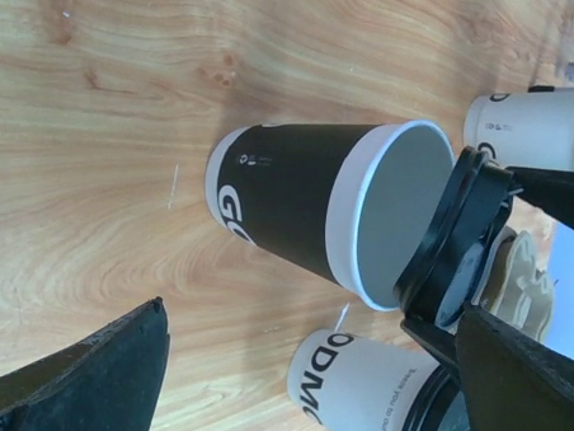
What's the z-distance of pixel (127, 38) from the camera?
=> Maybe 25.2cm.
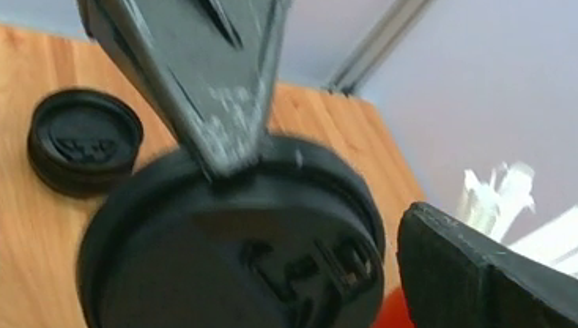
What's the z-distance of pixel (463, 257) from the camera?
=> Maybe 11.2cm.
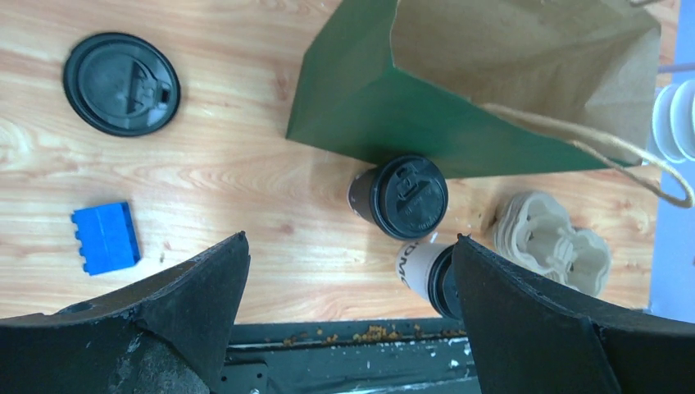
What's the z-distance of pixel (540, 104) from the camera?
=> Maybe 34.2cm.
